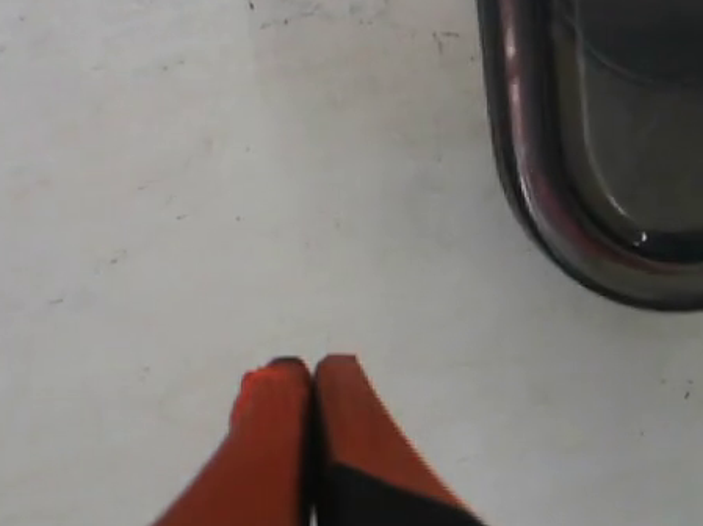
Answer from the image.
What distance is the spot at column 41, row 90 from the camera at (mm)? -> Roughly 186 mm.
Would the spot at column 484, row 323 be more than 100 mm from the camera in this shot? -> Yes.
between the spot at column 13, row 343 and the spot at column 310, row 457 which is further from camera -> The spot at column 13, row 343.
Tell me how far into the scene the spot at column 434, row 210 sits, measured from the camera. Report lengths in mm. -> Roughly 224 mm.
